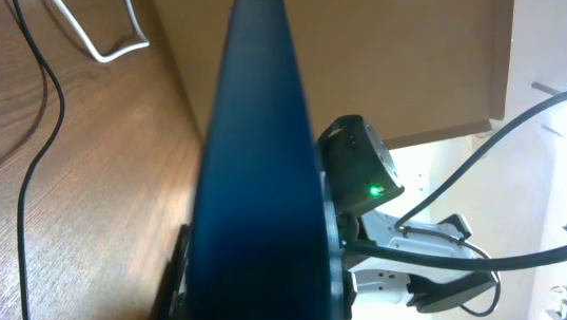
### Length of the straight line joining the point at 41,212 and the point at 161,185? [inches]
11.1 in

### Does the point at 41,212 appear closer to the camera than the point at 52,70 in this picture? (yes/no)
yes

### Camera-to-point at 550,82 range? [inches]
104.7 in

### In three-dimensional space, how far apart are the point at 52,70 and the point at 522,308? [inches]
171.2 in

